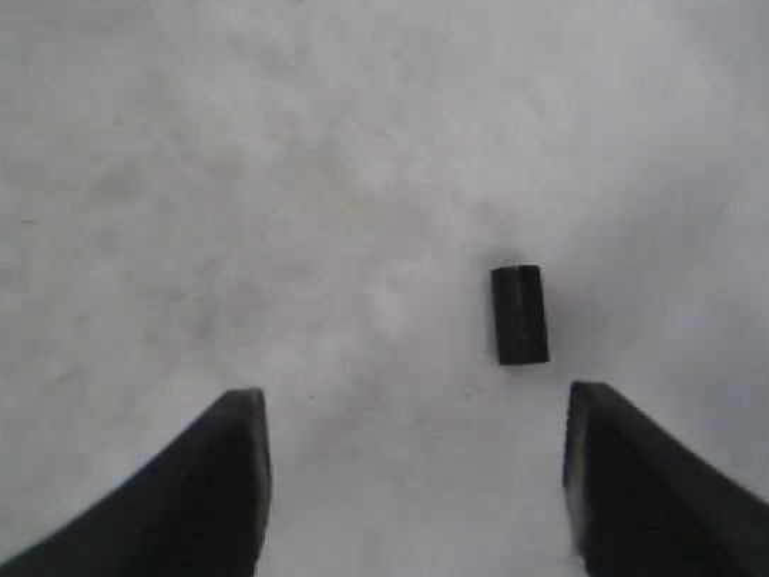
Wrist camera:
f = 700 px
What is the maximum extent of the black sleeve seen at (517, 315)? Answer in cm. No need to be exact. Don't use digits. Four centimetres.
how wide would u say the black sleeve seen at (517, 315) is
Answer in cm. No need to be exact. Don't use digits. Two centimetres.
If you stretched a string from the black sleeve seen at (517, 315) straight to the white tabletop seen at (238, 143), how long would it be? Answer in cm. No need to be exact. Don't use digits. Twelve centimetres.
